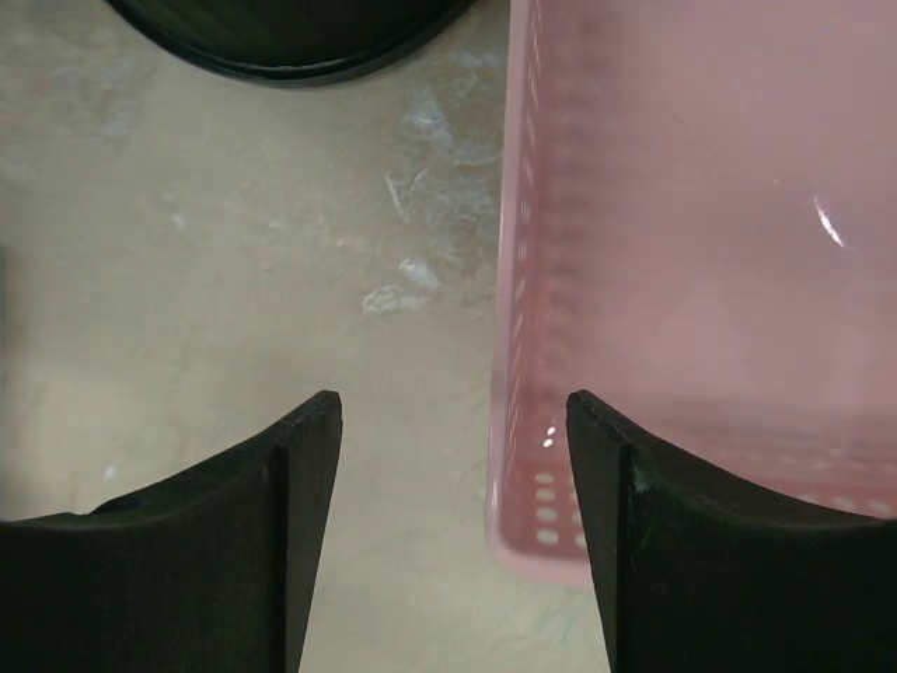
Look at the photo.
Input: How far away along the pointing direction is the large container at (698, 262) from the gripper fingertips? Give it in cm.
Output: about 10.6cm
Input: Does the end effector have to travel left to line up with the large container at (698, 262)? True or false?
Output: false
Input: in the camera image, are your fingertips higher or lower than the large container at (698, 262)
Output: lower
